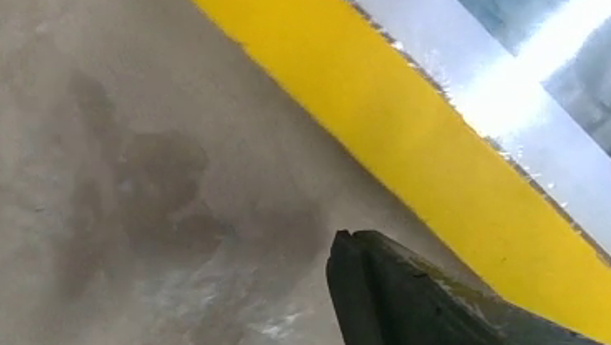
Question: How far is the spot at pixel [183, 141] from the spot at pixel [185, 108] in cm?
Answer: about 0.7 centimetres

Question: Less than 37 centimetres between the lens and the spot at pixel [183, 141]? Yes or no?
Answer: yes

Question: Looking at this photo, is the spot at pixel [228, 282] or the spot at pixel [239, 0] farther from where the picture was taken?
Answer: the spot at pixel [228, 282]

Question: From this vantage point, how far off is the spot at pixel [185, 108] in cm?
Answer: about 15.3 centimetres

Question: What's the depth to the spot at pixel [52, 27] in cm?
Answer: about 14.3 centimetres

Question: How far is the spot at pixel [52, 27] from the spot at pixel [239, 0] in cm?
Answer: about 4.2 centimetres

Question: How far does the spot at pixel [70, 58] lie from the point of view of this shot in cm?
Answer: about 14.6 centimetres

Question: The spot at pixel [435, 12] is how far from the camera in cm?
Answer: about 15.1 centimetres

